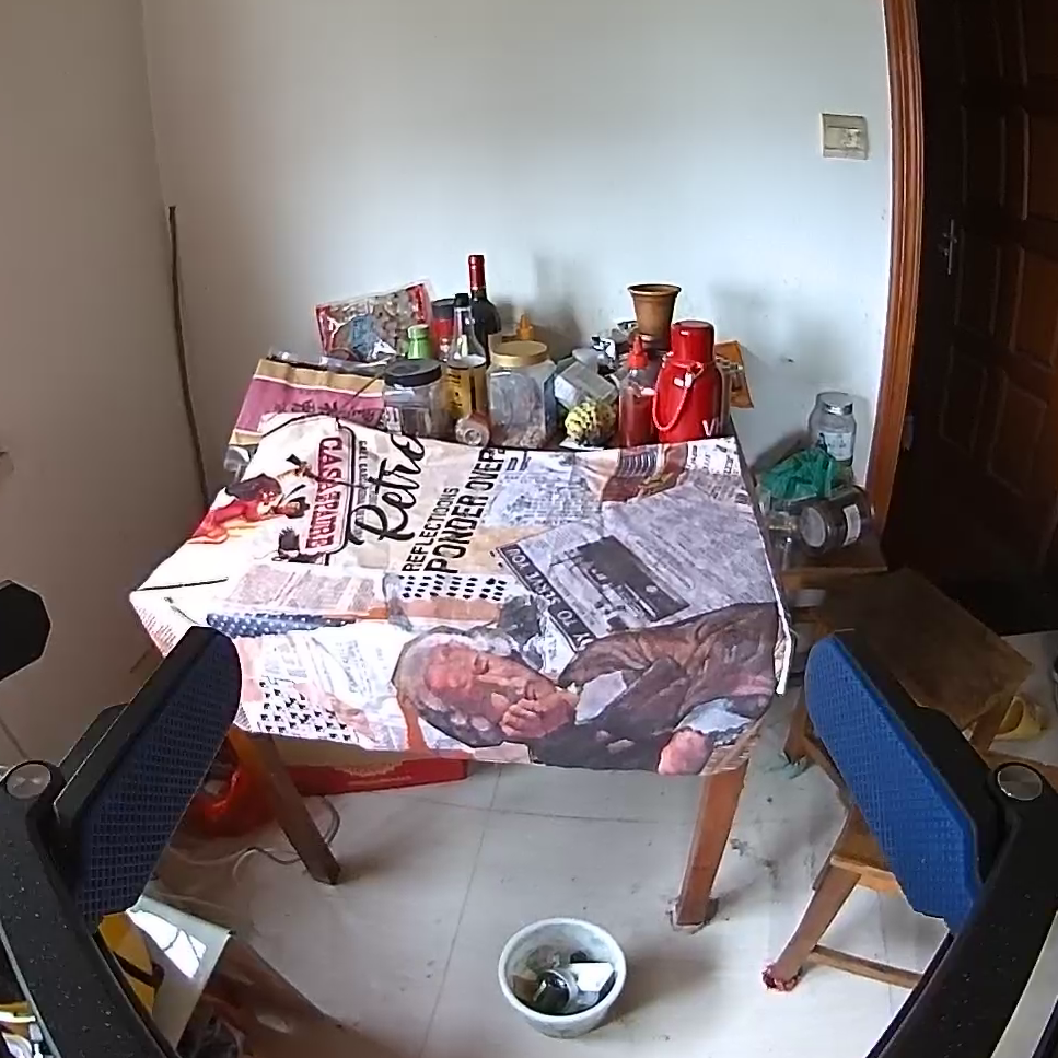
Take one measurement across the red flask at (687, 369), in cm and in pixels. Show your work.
Actual size: about 17.7 cm
Edges: (687, 321), (687, 441)
Size in the image = 441 - 321 = 120 px
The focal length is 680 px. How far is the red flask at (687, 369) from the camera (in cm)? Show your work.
Distance from the camera = focal length * actual size / size in the image = 680 * 17.7 / 120 = 100.3 cm
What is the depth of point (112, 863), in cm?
6.5
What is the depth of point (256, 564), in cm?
81.7
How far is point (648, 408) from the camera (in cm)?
103.8
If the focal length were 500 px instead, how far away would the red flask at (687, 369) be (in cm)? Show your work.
Distance from the camera = focal length * actual size / size in the image = 500 * 17.7 / 120 = 73.8 cm
